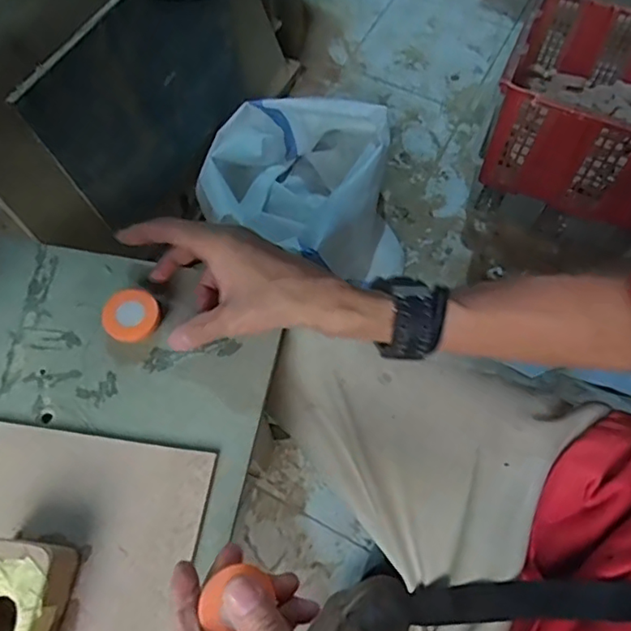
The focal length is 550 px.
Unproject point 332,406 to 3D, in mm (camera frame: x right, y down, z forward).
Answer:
(13, 72, 438)

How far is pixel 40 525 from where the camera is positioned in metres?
0.347

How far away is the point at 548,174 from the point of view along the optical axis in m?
0.850

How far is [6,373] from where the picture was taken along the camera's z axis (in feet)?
1.301

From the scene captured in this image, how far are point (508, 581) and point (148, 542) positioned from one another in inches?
9.69

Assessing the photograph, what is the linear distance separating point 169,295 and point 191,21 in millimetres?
639

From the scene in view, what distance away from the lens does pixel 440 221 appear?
108.7 cm

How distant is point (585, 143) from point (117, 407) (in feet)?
2.363

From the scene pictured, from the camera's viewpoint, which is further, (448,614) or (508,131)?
(508,131)

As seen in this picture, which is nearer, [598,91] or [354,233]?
[354,233]

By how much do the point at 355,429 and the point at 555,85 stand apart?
3.085 feet

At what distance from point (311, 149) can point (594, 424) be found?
846mm

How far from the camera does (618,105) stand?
1.019 meters

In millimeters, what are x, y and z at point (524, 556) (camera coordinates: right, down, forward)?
(146, 168, 387)

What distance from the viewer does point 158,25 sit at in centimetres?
81.9

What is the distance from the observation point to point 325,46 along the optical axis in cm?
132.3

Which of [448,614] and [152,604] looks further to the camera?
[448,614]

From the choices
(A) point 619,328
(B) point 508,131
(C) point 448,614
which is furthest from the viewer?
(B) point 508,131

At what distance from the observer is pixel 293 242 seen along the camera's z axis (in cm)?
86.6

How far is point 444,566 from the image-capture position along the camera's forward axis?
0.432 metres

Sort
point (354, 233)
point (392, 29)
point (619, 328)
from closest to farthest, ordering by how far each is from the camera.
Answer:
point (619, 328)
point (354, 233)
point (392, 29)

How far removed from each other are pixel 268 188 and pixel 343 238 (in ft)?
0.726

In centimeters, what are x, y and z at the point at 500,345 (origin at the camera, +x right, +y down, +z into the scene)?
(12.1, 1.9, 36.3)
